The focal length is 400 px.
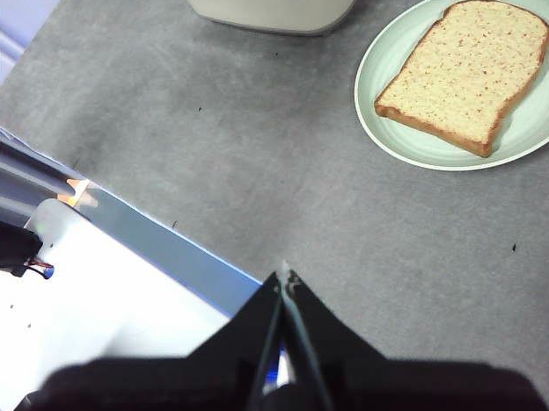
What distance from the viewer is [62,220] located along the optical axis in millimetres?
563

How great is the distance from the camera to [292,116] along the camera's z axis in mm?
452

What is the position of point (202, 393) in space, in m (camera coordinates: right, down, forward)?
(-0.009, 0.025, 0.053)

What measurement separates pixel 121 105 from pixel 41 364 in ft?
1.175

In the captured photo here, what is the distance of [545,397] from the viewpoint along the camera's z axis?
274 millimetres

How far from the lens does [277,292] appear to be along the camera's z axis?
11.1cm

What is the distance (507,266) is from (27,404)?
53.7 centimetres

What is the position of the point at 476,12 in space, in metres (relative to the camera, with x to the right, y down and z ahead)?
(0.192, -0.184, 0.375)

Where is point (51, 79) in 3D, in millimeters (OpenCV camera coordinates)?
(-381, -216, 690)

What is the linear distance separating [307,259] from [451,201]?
14.2 cm

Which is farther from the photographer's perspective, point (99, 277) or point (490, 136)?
point (99, 277)

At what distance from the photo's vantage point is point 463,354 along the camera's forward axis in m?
0.305

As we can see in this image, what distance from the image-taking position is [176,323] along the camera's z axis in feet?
1.423

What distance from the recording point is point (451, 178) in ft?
1.162

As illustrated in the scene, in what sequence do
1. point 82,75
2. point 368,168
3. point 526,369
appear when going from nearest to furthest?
point 526,369, point 368,168, point 82,75

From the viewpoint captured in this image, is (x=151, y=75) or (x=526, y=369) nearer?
(x=526, y=369)

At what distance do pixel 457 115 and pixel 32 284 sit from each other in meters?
0.554

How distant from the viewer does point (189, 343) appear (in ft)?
1.375

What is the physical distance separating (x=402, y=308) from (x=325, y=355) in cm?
27.9

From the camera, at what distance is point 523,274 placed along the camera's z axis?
1.001 ft

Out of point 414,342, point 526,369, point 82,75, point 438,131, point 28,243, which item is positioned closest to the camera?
point 526,369

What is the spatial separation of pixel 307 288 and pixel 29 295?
546mm

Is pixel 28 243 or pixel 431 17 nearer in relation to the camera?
pixel 431 17
